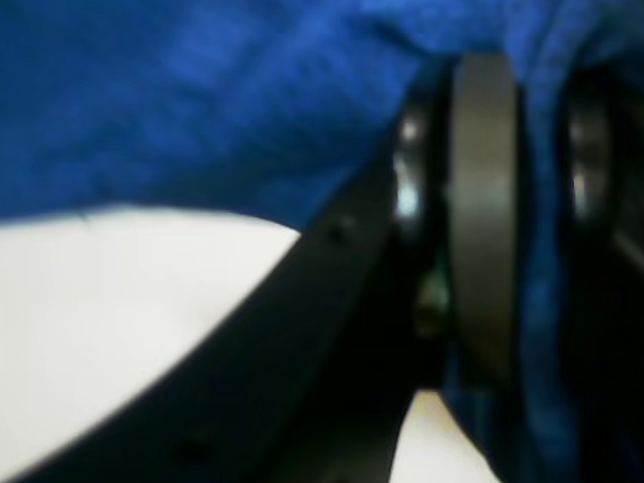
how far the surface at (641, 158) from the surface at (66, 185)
15.0 cm
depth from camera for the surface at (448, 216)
9.2 cm
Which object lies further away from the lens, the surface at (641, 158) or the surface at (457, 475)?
The surface at (457, 475)
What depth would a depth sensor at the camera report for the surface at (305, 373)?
6.8 cm
